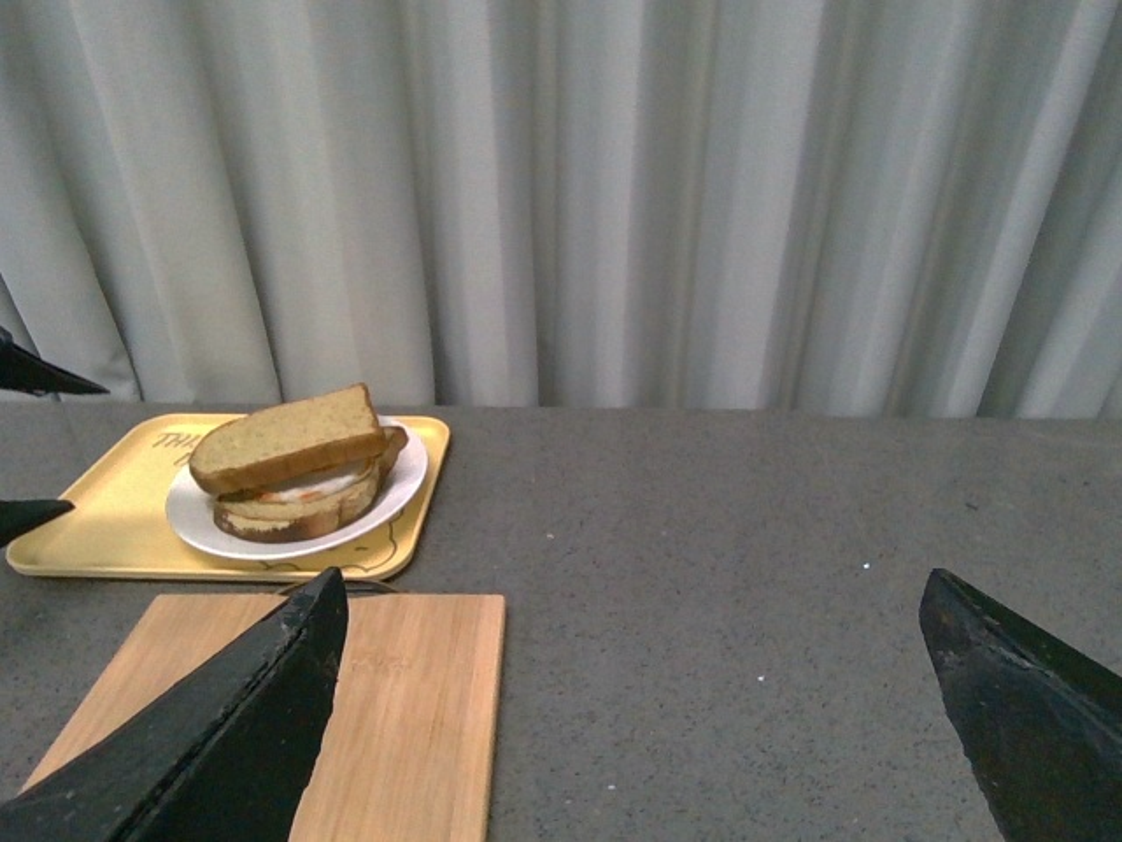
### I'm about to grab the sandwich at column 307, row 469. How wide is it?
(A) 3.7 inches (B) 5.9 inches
(B)

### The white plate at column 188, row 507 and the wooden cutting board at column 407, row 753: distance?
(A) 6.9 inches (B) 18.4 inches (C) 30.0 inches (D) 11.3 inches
(D)

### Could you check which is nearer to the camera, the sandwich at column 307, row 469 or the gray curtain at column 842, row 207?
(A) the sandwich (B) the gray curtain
(A)

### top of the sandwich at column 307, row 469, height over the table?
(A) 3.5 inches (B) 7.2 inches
(A)

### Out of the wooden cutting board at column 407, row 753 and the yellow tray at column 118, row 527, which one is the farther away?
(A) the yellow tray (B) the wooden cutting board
(A)

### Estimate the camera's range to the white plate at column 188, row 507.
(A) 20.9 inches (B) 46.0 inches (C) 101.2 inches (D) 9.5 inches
(A)

